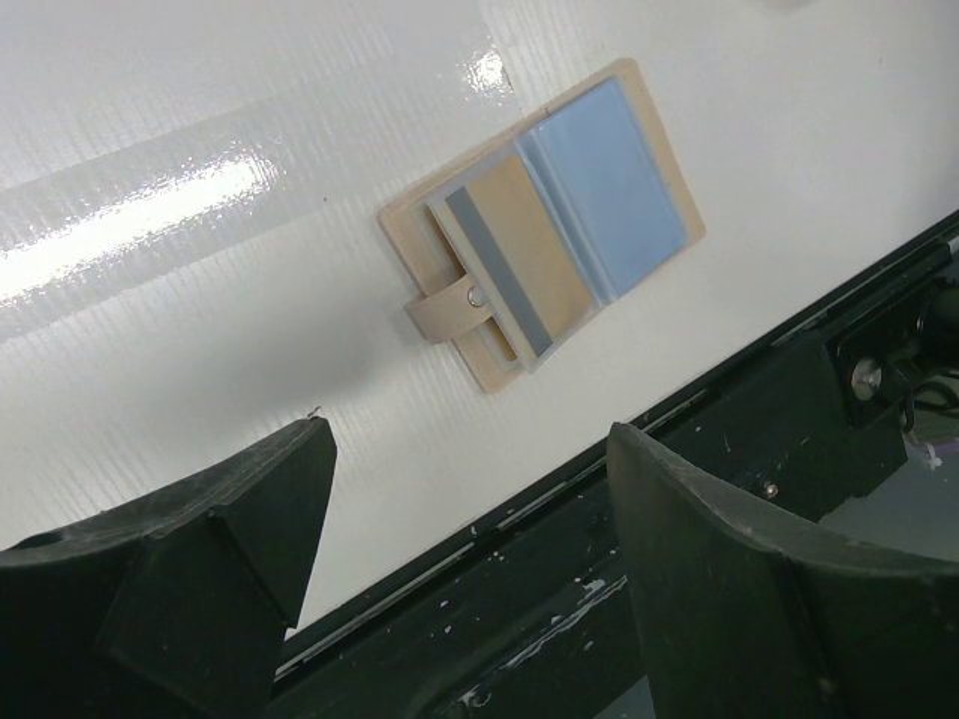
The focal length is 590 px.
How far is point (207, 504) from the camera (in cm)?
8.9
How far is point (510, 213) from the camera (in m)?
0.274
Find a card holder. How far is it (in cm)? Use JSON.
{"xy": [528, 235], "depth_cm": 28.0}
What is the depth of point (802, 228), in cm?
36.8
